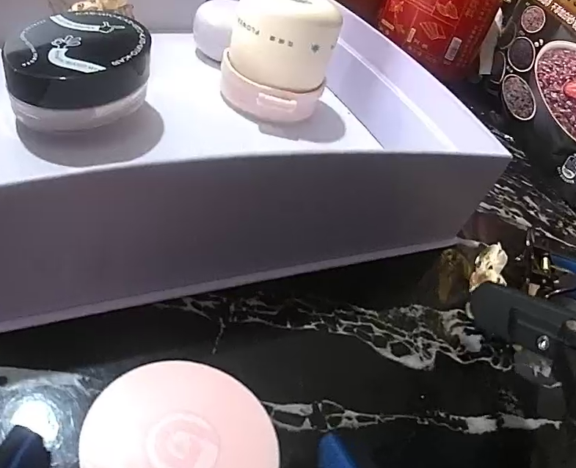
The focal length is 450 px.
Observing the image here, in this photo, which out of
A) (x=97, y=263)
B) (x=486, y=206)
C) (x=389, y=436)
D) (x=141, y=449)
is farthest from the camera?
(x=486, y=206)

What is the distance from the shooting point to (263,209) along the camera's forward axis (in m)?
0.14

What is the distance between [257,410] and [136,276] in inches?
2.19

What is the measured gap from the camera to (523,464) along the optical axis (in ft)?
0.49

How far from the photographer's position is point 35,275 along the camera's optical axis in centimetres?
11.0

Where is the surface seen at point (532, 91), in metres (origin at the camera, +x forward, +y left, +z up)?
(0.339, -0.218, 0.129)

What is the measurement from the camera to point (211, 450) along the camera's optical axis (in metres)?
0.10

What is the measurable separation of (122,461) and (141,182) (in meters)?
0.07

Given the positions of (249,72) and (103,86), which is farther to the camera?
(249,72)

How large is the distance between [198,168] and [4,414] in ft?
0.29

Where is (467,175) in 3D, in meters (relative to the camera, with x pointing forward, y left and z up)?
(0.178, -0.076, 0.026)

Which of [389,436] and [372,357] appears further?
[372,357]

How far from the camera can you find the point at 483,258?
0.20m

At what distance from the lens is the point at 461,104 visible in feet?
0.68

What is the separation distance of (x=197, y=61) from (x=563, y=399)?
0.912 feet

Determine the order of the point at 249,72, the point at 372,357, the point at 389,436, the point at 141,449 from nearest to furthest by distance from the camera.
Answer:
1. the point at 141,449
2. the point at 389,436
3. the point at 372,357
4. the point at 249,72

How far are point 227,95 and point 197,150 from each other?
0.05 metres

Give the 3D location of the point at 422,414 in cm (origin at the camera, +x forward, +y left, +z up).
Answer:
(15.0, -5.2, -6.3)

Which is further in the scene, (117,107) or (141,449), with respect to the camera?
(117,107)

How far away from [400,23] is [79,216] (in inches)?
14.12

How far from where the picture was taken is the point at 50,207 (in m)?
0.10

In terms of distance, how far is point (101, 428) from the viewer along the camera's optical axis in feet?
0.30

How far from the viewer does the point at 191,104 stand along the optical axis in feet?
0.75
